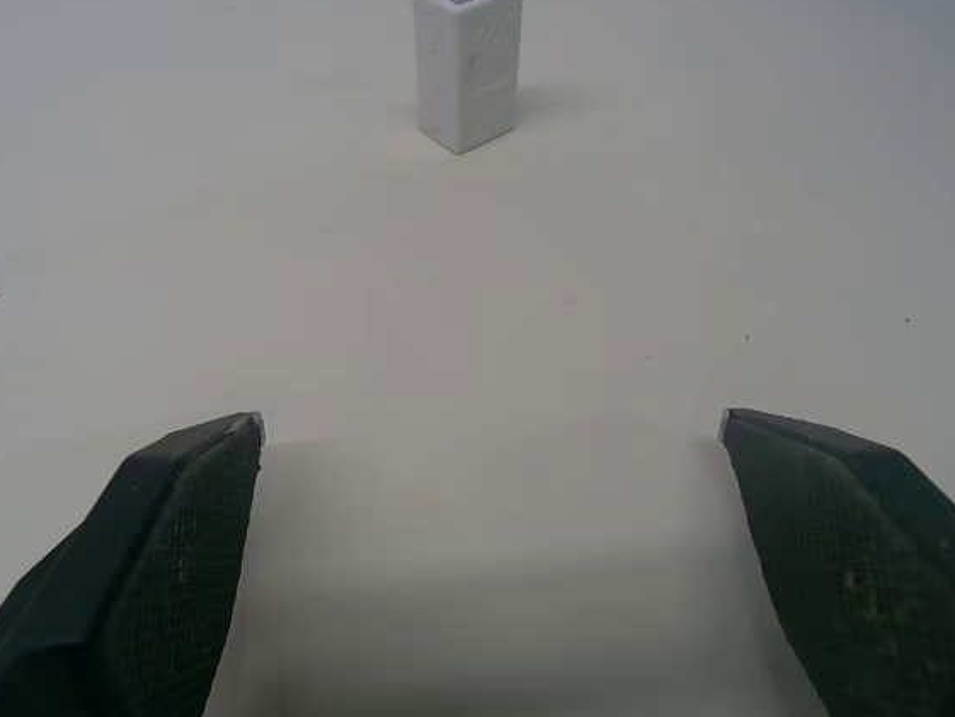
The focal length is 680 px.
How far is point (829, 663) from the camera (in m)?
0.073
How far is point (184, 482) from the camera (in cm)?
7.2
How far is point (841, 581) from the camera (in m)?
0.071
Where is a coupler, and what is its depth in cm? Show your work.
Location: (470, 60)
Edge pixels: (416, 61), (518, 61)
Span in pixels = 518 - 416 = 102 px
True span ≈ 2.7 cm
Distance = focal length × true span / span in pixels = 680 × 2.7 / 102 = 18.0 cm
